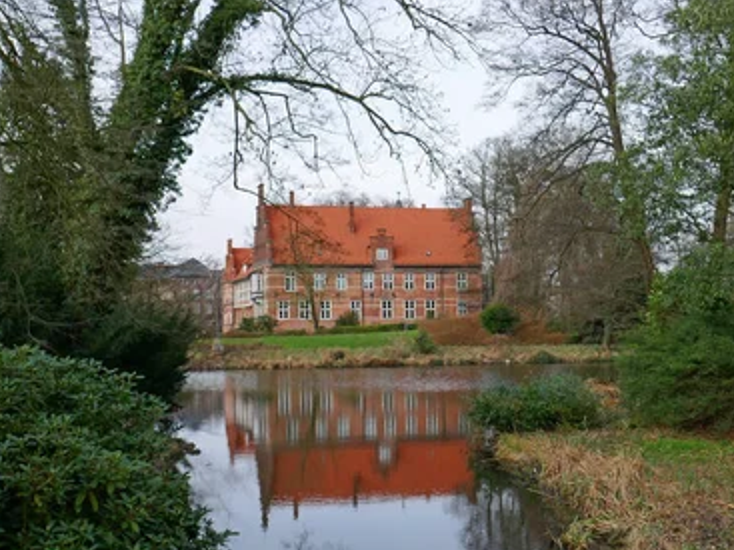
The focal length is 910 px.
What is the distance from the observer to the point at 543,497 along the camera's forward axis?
10.3 m

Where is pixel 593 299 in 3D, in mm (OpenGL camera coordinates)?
(8996, -961, -35862)

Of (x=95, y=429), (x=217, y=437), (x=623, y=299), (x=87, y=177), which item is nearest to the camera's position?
(x=95, y=429)

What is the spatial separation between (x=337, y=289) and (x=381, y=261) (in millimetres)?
3521

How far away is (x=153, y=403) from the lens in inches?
241

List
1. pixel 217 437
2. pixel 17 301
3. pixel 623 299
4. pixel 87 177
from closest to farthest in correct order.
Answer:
pixel 87 177, pixel 17 301, pixel 217 437, pixel 623 299

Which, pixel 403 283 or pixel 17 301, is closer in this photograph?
pixel 17 301

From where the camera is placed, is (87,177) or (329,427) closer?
(87,177)

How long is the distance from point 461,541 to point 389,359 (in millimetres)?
28038

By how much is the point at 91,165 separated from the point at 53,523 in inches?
178

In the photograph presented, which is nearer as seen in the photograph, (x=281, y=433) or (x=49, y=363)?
(x=49, y=363)

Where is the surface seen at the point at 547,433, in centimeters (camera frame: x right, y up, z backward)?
(281, -246, -1399)

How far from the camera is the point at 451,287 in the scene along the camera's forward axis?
62435mm

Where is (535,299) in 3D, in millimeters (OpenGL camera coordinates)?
(7529, -1083, -40439)

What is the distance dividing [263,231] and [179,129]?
147 ft

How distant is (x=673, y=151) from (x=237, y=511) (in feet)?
29.1

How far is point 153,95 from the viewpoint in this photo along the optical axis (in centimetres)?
1321

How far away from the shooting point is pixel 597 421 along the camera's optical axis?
48.2 feet

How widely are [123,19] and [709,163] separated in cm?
892

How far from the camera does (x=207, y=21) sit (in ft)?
44.4

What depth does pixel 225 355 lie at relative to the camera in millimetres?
39812

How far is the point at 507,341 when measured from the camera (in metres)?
42.5

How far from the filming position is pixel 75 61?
943 cm
